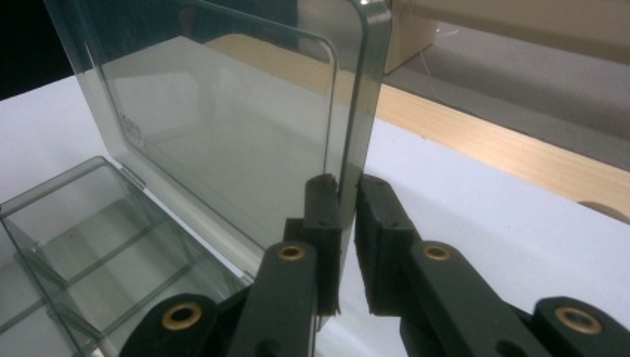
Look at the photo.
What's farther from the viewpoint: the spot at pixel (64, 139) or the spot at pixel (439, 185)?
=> The spot at pixel (64, 139), it's more distant.
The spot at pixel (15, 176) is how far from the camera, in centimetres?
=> The spot at pixel (15, 176) sits about 27.0cm away.
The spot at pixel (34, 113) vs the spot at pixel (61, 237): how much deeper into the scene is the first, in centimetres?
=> About 11.0cm.
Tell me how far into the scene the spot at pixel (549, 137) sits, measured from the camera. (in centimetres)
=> 128.9cm.
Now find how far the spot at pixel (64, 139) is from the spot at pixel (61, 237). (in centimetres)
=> That's roughly 12.7cm.
